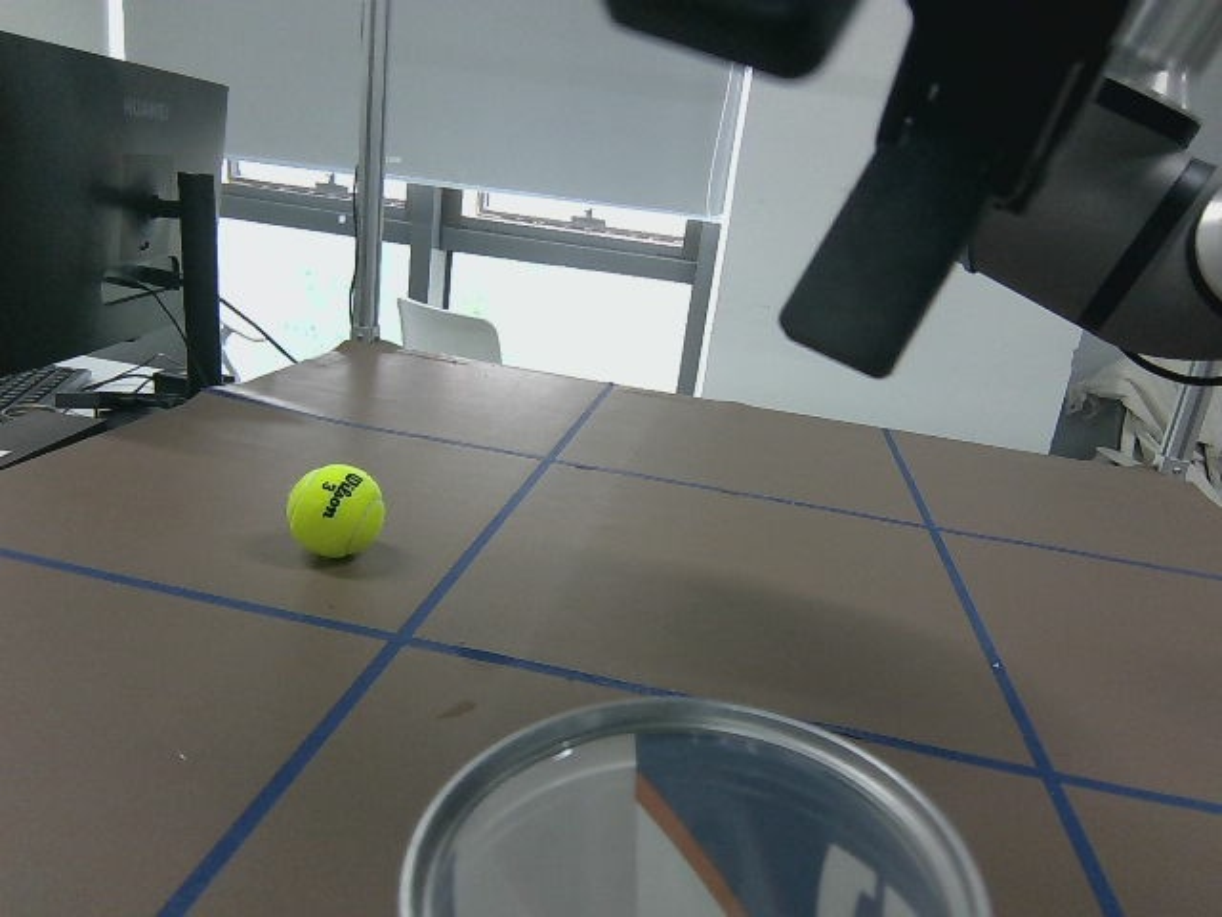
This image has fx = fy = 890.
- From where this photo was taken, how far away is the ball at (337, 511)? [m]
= 0.629
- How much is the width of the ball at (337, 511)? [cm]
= 6.8
